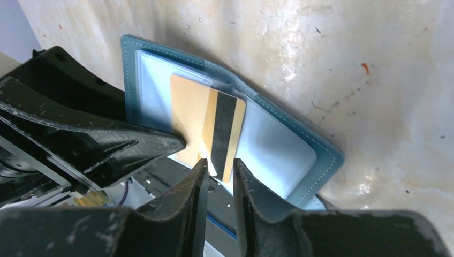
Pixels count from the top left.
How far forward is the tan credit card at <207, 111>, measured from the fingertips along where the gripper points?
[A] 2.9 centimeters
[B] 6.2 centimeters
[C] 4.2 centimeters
[A]

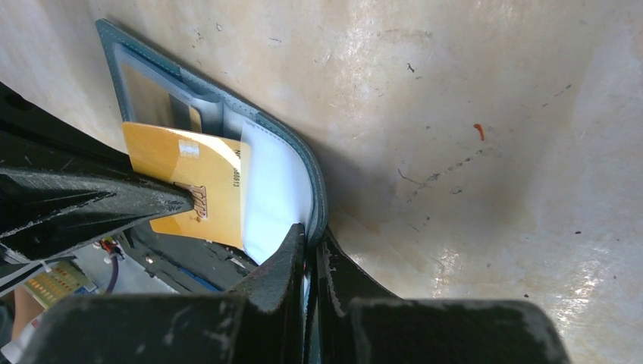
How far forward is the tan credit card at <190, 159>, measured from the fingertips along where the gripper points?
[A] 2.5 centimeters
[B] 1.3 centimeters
[A]

